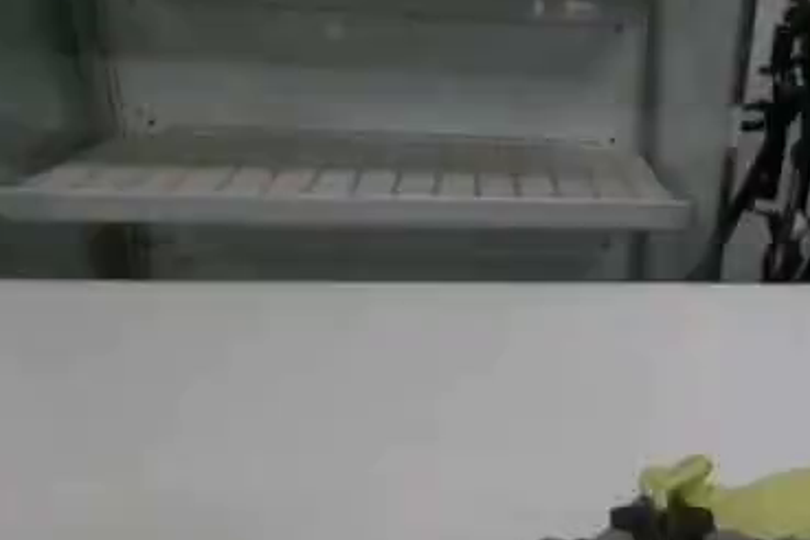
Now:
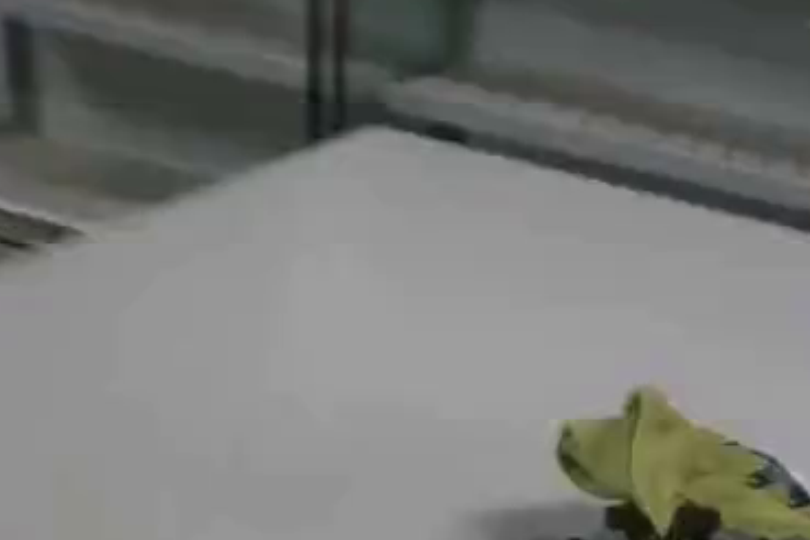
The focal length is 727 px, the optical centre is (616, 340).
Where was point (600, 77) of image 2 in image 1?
[283, 123]
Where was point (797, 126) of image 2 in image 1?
[511, 132]
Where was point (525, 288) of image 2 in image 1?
[103, 490]
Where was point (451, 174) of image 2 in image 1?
[22, 330]
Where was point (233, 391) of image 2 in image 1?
out of view
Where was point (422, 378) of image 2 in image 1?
out of view
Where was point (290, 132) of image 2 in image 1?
out of view
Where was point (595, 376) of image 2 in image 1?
out of view
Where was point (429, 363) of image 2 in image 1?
out of view
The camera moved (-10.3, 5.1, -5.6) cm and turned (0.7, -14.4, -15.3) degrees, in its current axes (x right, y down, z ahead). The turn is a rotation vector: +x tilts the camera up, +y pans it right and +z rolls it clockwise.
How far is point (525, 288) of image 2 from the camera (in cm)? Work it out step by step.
In image 1: (103, 490)
Lens distortion: small
With the camera's turn undone = (103, 490) rotated by (-0.7, 14.4, 15.3) degrees = (319, 379)
Shift in x = 319 − 525 = -206 px
Pixels from centre = 319 − 616 = -297 px
Depth = (focal length × move right − pixels from centre × move ahead) / shift = (727 × (-10.3) − (-297) × (-5.6)) / (-206) = (-7488.1 − 1663.2) / (-206) = -9151.3 / (-206) = 44.4 cm
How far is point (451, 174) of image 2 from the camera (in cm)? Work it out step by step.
In image 1: (22, 330)
Lens distortion: too large to triangulate
Depth by eye ≈ 58.5 cm
